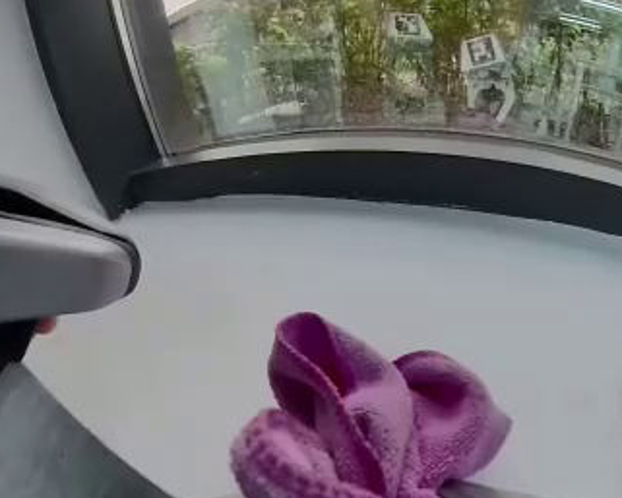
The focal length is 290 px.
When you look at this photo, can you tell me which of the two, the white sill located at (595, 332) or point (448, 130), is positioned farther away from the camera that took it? Point (448, 130) is farther.
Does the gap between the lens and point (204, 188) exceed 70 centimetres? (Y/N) N
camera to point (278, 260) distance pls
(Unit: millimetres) Looks like 254 millimetres.
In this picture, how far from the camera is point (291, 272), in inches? Somewhere near 9.3 inches.
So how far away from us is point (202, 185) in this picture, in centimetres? It's 41.4 centimetres away.
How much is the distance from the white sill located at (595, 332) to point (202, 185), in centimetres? ~45.3 centimetres
